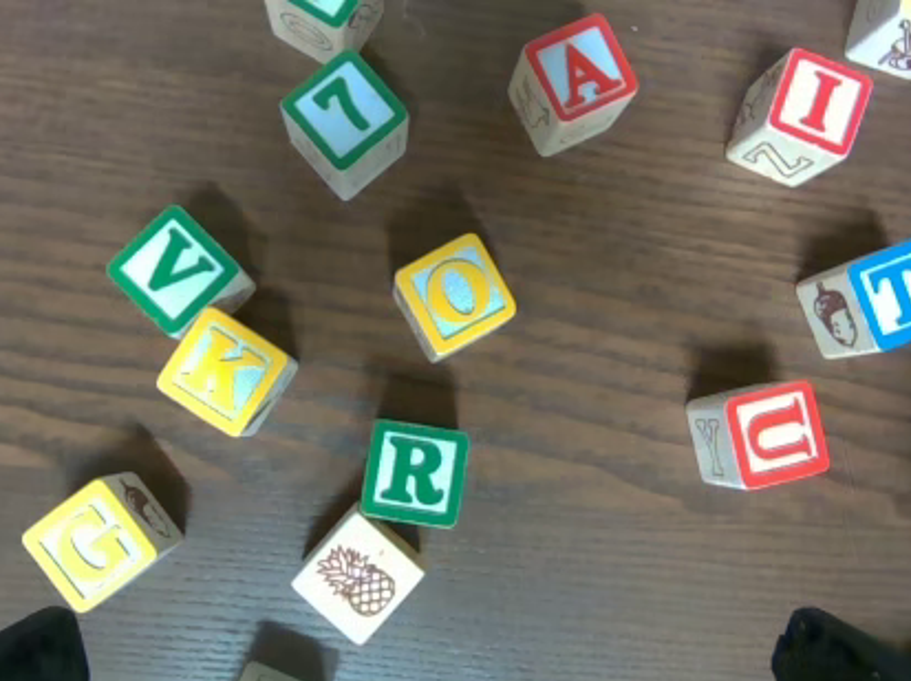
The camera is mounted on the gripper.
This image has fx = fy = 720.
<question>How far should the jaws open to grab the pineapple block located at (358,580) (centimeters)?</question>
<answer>3.0</answer>
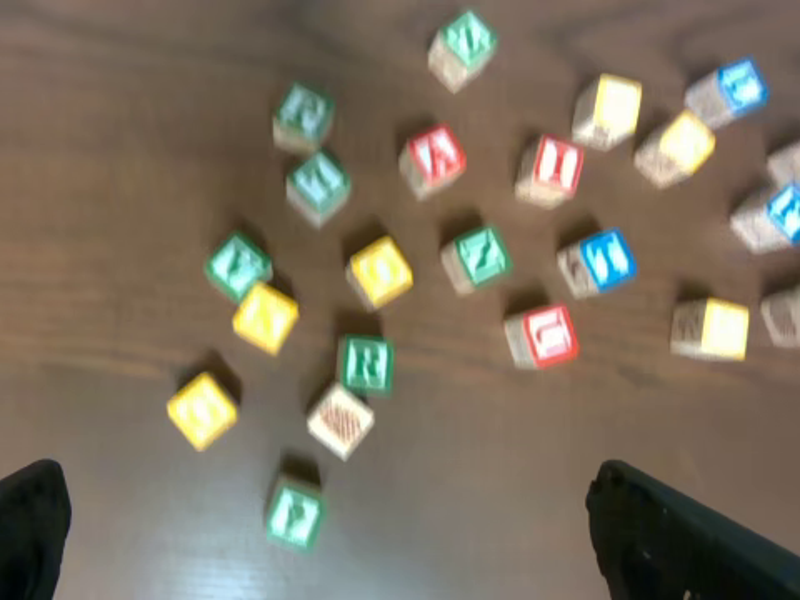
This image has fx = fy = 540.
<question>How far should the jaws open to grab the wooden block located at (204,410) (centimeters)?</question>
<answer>3.4</answer>
